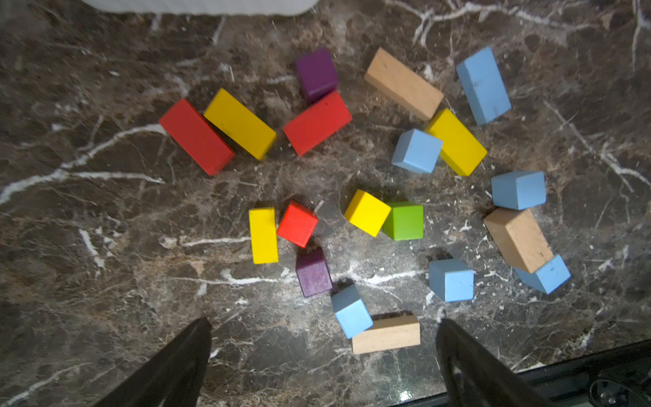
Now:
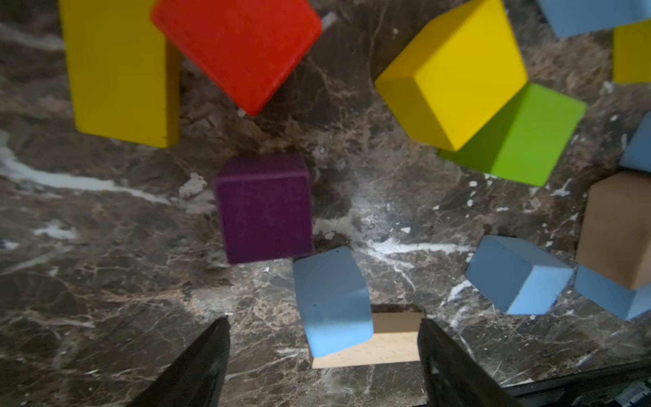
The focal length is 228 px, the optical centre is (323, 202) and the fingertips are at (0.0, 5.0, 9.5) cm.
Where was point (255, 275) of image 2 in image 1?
[315, 307]
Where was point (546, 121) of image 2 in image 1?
[407, 216]
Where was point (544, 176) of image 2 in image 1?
[420, 234]
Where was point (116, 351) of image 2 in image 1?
[261, 357]
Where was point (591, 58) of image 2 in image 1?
[439, 171]
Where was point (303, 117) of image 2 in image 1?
[320, 235]
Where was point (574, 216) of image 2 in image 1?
[485, 237]
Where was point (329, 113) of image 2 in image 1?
[329, 231]
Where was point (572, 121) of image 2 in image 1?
[418, 212]
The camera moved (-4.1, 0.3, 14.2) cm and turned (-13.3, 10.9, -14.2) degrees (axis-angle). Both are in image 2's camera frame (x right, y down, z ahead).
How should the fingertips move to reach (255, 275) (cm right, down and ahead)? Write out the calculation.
Same point in image 1: (315, 307)
Lens distortion: small, but non-square pixels can throw off triangulation
Depth by eye ≈ 11.5 cm
Right of the camera ≈ -3.5 cm
Down from the camera ≈ 3.4 cm
From the fingertips = (right, down, depth) - fingertips = (-3.5, 3.4, 11.5) - (0.0, 5.0, 9.5) = (-3.5, -1.6, 2.0) cm
Between the fingers? no
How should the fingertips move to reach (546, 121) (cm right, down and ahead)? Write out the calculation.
Same point in image 1: (407, 216)
Lens distortion: small
With the camera's turn undone = (407, 216) rotated by (13.3, -10.9, 14.2) degrees = (362, 178)
Disparity in x = 362 - 546 = -184 px
Pixels from centre = 362 - 323 = 39 px
Depth = (focal length × move right - pixels from centre × move ahead) / disparity = (228 × (-4.1) - 39 × 14.2) / (-184) = (-934.8 - 553.8) / (-184) = -1488.6 / (-184) = 8.1 cm
Right of the camera ≈ 8.0 cm
Down from the camera ≈ -2.7 cm
From the fingertips = (right, down, depth) - fingertips = (8.0, -2.7, 8.1) - (0.0, 5.0, 9.5) = (8.0, -7.7, -1.4) cm
Between the fingers? no
